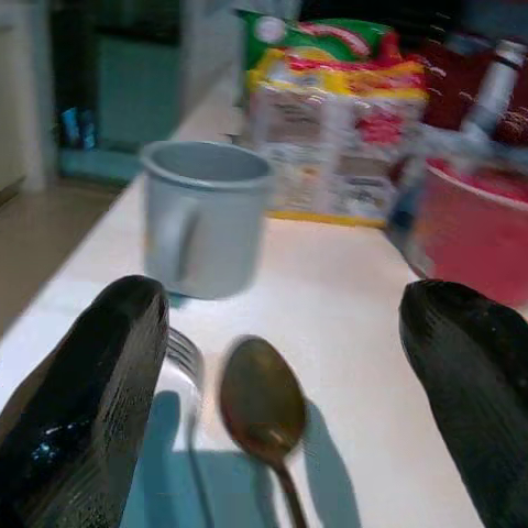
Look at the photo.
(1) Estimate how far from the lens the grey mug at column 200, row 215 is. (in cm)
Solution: ~24.3 centimeters.
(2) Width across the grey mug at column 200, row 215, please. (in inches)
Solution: ~2.8 inches.
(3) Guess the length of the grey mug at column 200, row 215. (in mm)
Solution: ~105 millimeters.
